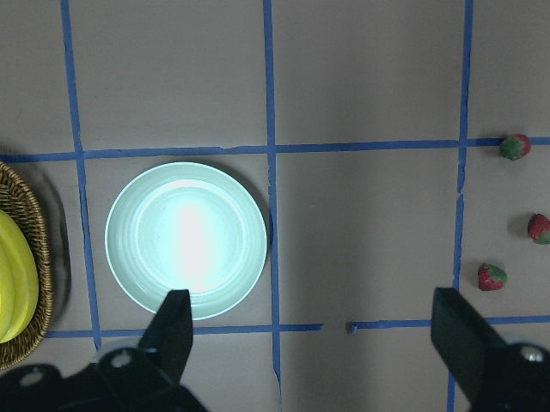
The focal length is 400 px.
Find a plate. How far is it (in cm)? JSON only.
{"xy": [186, 227], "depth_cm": 50.2}
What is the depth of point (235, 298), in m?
0.505
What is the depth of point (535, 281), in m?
0.530
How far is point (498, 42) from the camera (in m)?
0.481
